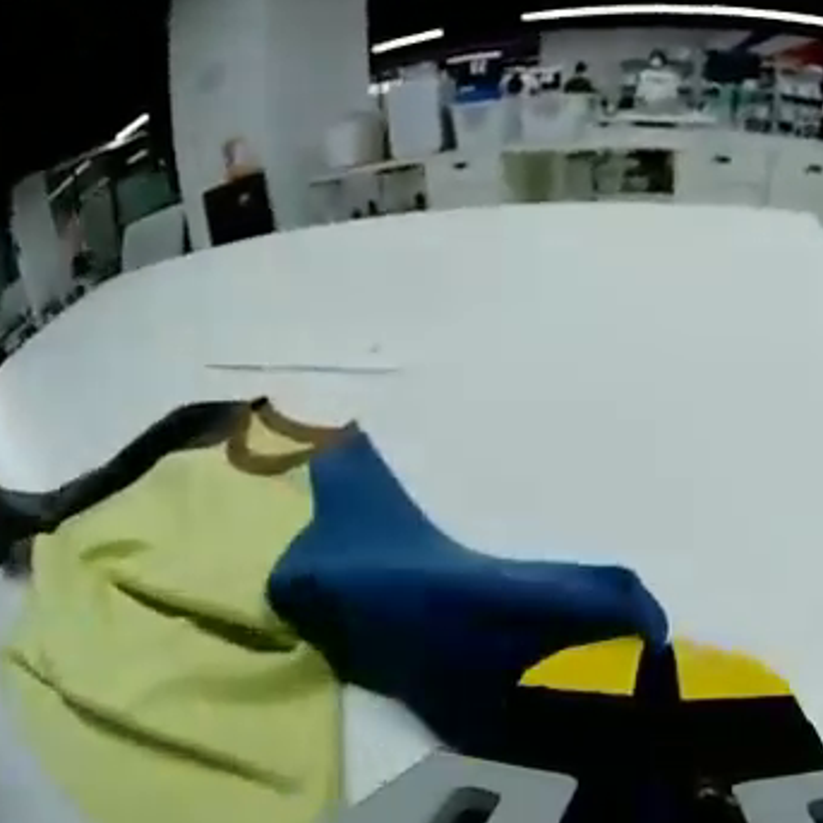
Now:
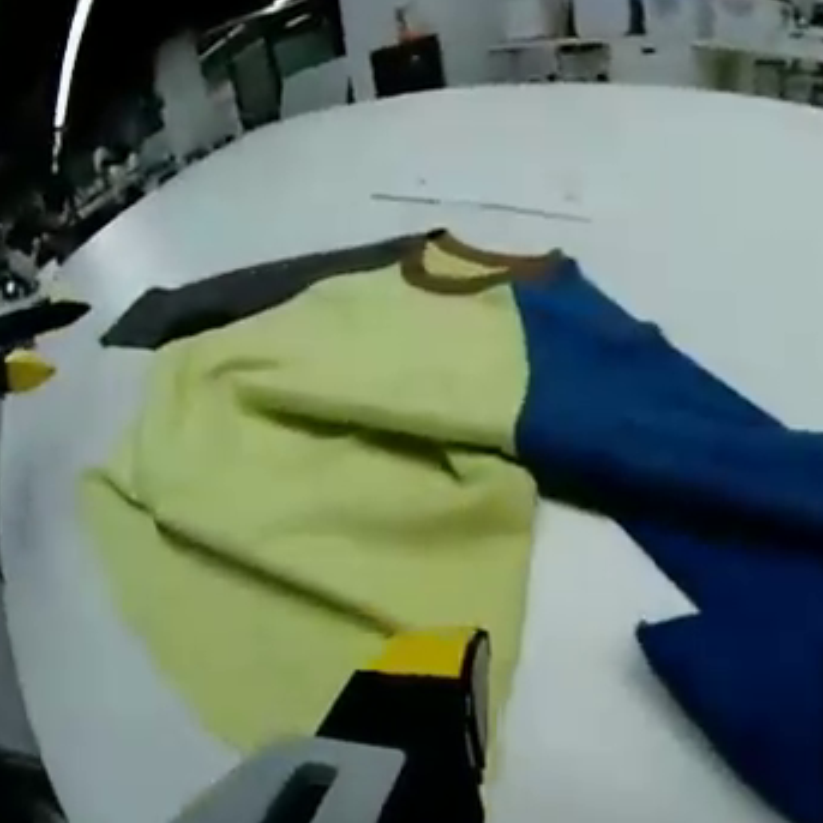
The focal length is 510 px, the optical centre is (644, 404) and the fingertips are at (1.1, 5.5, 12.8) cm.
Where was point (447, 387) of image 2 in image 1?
[255, 572]
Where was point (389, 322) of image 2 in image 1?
[215, 506]
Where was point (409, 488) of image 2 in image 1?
[236, 659]
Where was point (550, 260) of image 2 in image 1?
[346, 433]
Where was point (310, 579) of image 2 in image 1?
[179, 738]
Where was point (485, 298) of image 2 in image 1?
[291, 478]
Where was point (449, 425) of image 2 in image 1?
[255, 613]
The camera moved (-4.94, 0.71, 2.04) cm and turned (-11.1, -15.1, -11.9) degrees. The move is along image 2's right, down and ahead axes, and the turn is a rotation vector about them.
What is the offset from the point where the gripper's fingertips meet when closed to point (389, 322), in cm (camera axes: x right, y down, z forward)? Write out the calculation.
Same point in image 1: (215, 506)
Lens distortion: too large to triangulate
Estimated depth ≈ 29.0 cm
Right of the camera ≈ -16.1 cm
Down from the camera ≈ -5.1 cm
Offset = (right, down, depth) - fingertips = (-16.1, -5.1, 29.0) - (1.1, 5.5, 12.8) = (-17.2, -10.6, 16.2) cm
Would closing now pinch that exact spot? no
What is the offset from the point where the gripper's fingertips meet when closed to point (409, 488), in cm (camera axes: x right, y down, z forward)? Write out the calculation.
Same point in image 1: (236, 659)
Lens distortion: too large to triangulate
Estimated depth ≈ 19.9 cm
Right of the camera ≈ -10.1 cm
Down from the camera ≈ 3.6 cm
Offset = (right, down, depth) - fingertips = (-10.1, 3.6, 19.9) - (1.1, 5.5, 12.8) = (-11.2, -1.9, 7.1) cm
Would closing now pinch that exact spot? no
